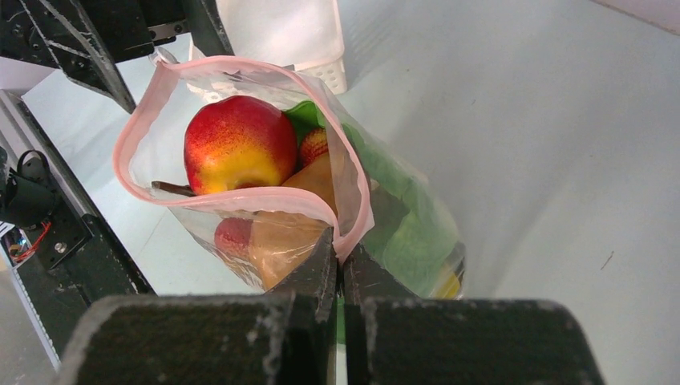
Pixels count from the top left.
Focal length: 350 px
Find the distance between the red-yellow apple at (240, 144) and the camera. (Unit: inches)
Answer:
It's roughly 7.6 in from the lens.
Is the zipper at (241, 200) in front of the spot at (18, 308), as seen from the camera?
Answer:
Yes
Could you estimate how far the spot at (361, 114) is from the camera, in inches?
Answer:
It's 18.9 in away.
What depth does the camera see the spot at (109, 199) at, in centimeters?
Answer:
Close to 50.4 cm.
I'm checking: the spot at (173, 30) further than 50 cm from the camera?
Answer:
No
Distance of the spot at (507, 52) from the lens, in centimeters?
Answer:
It's roughly 47.8 cm from the lens.
